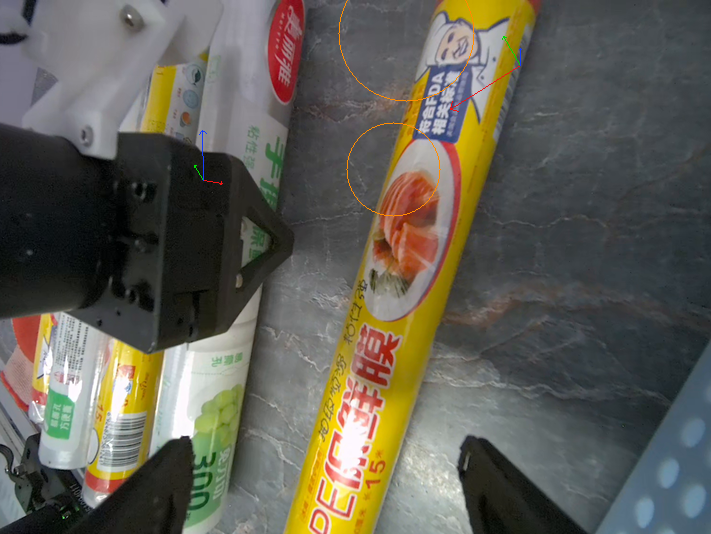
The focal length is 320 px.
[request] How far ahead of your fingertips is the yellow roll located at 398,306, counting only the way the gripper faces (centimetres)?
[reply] 4.8 centimeters
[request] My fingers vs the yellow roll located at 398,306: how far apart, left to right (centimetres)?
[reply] 3.0 centimeters to the right
